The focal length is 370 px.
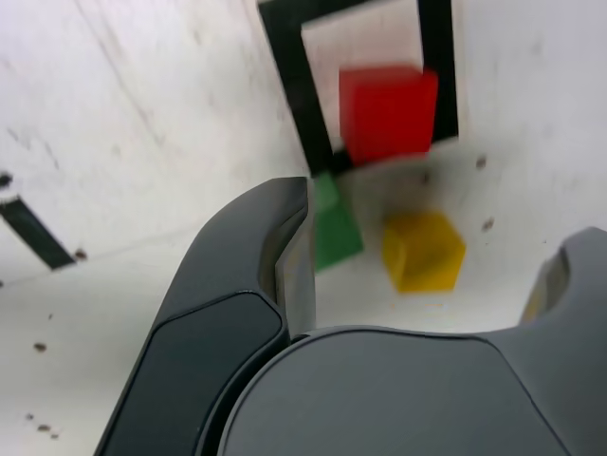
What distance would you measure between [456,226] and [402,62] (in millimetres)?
126

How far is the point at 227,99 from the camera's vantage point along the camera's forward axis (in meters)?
0.204

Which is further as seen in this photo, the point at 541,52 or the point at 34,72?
the point at 541,52

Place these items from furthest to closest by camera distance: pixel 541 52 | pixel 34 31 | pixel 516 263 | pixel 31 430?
pixel 31 430, pixel 516 263, pixel 541 52, pixel 34 31

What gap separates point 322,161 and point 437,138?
7.3cm

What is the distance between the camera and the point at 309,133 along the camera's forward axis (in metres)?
0.220

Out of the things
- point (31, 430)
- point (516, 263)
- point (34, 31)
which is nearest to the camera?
point (34, 31)

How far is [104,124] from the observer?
8.05 inches

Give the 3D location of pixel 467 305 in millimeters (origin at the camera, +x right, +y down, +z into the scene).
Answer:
(144, 67, 317)

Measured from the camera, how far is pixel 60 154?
0.691ft

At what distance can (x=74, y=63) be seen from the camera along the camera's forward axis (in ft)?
0.612

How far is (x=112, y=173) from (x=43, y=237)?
69 mm

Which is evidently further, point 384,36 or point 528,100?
point 528,100

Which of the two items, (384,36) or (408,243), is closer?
(384,36)

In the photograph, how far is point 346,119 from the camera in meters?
0.199

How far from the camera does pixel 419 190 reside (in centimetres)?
24.9

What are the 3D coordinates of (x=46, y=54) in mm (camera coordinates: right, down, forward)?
(-127, -86, 183)

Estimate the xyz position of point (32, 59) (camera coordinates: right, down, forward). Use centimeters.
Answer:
(-13.4, -8.4, 18.4)

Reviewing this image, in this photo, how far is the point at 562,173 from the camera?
10.00 inches

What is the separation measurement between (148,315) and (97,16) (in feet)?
0.663

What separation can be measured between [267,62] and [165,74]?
54 millimetres

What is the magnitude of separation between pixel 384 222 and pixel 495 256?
0.333ft

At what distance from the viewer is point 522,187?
25.7 cm
